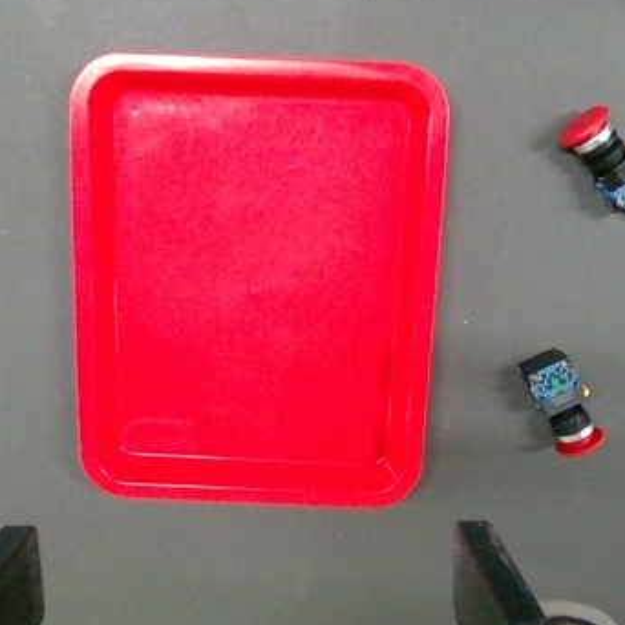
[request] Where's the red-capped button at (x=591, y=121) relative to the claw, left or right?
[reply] right
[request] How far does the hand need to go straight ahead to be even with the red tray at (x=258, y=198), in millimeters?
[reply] 373mm
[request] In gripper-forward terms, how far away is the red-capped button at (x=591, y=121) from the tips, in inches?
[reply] 13.4in
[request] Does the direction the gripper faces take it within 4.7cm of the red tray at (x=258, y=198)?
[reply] no
